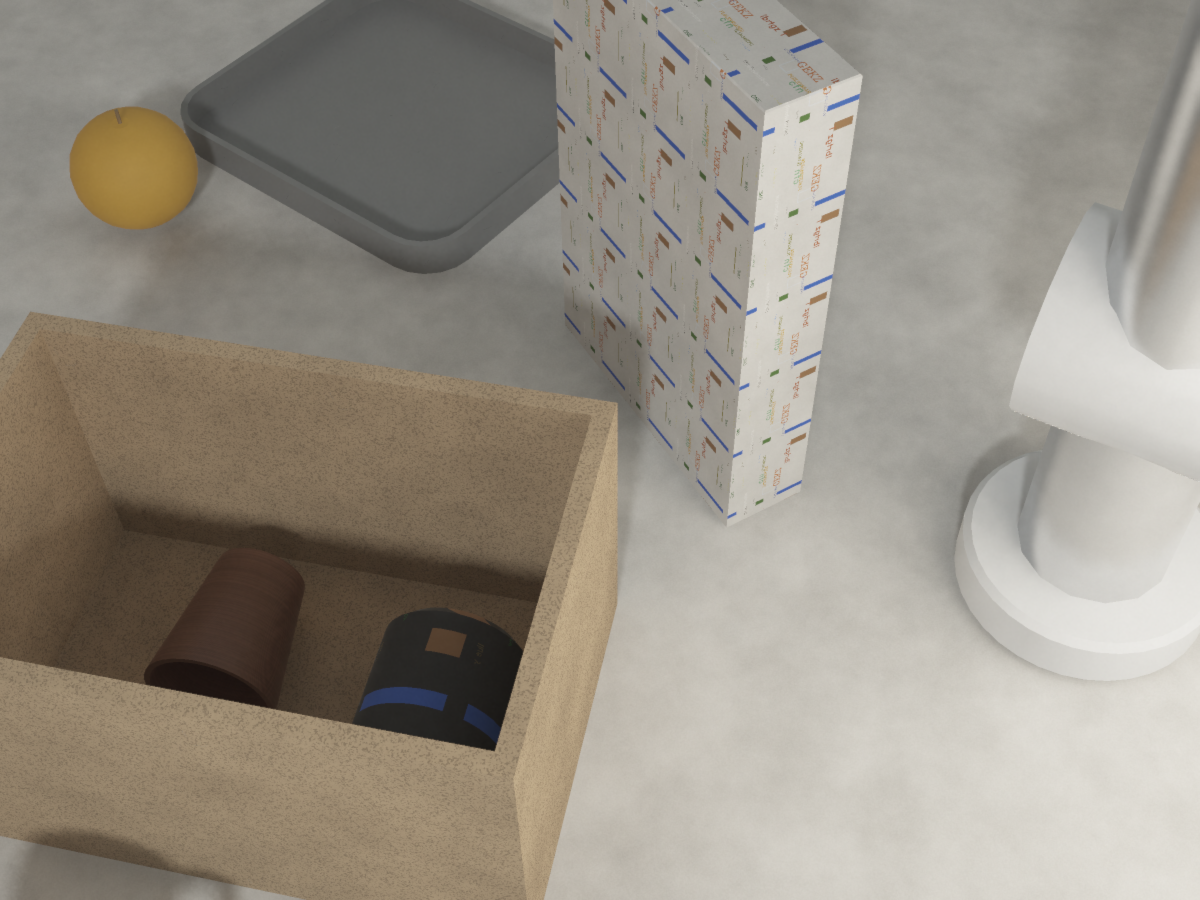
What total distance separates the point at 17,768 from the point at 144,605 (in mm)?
167

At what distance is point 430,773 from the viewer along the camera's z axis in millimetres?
606

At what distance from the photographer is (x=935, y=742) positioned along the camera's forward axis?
793mm

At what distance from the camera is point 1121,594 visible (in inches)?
31.55

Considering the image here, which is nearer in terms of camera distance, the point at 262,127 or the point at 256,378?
the point at 256,378

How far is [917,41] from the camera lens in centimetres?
118.1

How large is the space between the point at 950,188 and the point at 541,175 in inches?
11.33

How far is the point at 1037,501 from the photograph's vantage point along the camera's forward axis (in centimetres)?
79.6

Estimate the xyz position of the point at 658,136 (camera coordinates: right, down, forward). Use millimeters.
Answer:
(29, -155, 754)

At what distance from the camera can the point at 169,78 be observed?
1159 millimetres

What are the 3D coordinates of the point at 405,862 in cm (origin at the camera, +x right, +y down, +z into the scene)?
(-8.7, 18.4, 68.0)

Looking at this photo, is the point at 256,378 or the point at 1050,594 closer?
the point at 256,378

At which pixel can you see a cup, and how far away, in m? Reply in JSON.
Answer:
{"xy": [234, 632], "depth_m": 0.761}

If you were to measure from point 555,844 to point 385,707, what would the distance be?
112 millimetres

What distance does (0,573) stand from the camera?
0.753 m

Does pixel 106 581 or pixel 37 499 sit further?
pixel 106 581

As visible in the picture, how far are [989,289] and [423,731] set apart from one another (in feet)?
1.672

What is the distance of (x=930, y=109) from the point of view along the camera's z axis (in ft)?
3.699
